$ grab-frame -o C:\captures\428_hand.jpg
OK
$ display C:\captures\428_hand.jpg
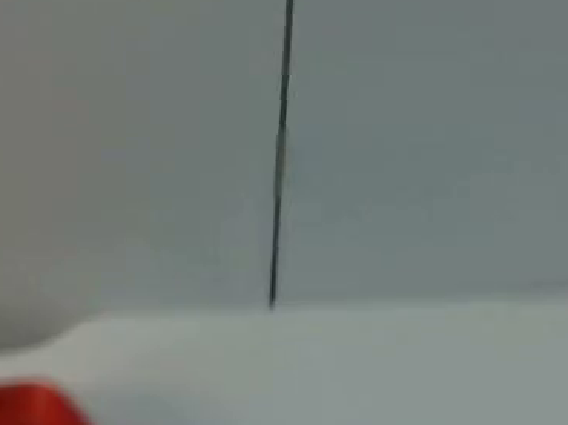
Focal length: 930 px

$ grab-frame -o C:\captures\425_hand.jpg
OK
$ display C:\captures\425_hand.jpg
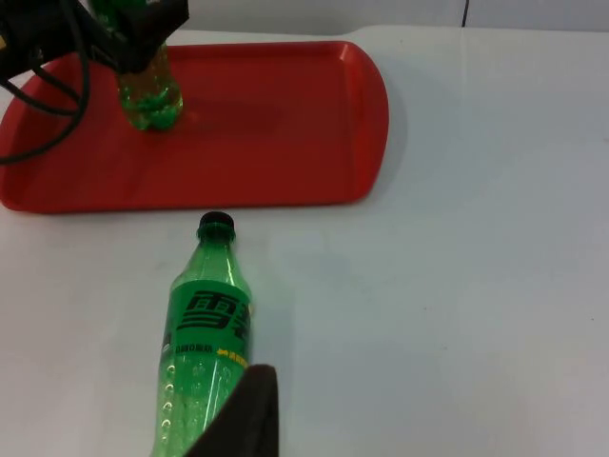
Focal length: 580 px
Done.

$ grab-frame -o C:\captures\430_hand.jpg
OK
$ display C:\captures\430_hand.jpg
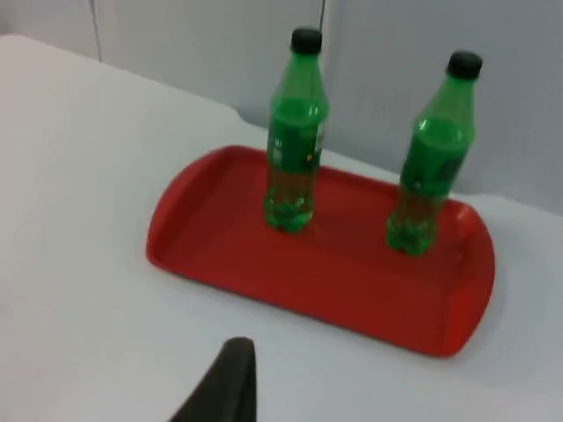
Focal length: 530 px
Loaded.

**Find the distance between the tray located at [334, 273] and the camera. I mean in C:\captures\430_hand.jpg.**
605 millimeters

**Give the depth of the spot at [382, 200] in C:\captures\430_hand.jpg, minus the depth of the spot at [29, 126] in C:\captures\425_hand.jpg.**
118 millimeters

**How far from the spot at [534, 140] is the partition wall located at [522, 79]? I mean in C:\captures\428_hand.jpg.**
46 millimeters

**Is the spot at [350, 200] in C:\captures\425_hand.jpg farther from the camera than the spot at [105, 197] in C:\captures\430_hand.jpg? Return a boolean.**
false

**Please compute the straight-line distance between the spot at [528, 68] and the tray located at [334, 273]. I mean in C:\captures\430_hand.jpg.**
332 millimeters

